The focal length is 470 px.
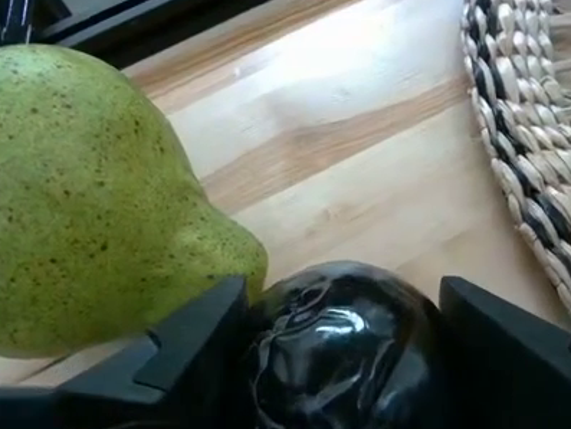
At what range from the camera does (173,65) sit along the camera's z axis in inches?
8.16

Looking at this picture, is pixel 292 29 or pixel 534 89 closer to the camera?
pixel 534 89

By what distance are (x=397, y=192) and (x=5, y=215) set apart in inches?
4.45

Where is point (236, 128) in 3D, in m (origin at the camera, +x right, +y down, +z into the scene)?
(-0.019, -0.034, 0.184)

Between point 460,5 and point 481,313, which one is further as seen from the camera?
point 460,5

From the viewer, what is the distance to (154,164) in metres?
0.117

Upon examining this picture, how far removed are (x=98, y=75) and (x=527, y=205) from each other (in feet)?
0.421

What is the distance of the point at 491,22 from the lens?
0.177 metres

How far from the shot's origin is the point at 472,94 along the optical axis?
0.550ft

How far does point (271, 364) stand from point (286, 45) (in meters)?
0.156

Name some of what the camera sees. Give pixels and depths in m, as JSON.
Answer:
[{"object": "green pear", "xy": [48, 202], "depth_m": 0.101}]

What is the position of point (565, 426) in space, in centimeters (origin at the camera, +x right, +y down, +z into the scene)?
(3.8, 2.9, 6.0)

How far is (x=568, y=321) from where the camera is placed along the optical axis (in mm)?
128

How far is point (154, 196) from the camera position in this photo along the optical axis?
4.47 inches

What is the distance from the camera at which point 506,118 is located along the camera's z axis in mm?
158

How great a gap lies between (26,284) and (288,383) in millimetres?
62

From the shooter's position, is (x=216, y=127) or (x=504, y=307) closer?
(x=504, y=307)

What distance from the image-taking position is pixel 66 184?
10.3cm
